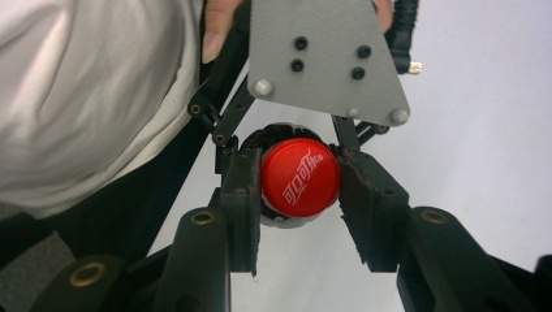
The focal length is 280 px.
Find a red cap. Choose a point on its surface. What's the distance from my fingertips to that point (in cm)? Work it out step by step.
Where the fingertips would meet: at (297, 172), depth ≈ 11.2 cm
Red cap: at (300, 176), depth ≈ 9.7 cm
Ahead = object depth - fingertip depth = 9.7 - 11.2 = -1.5 cm
Right of the fingertips ≈ 0.0 cm
Down from the fingertips ≈ 0.0 cm
Total distance = √(ahead² + right² + down²) = √((-1.5)² + 0.0² + 0.0²) = 1.5 cm
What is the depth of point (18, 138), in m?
0.25
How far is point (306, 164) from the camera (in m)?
0.10
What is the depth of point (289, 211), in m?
0.10
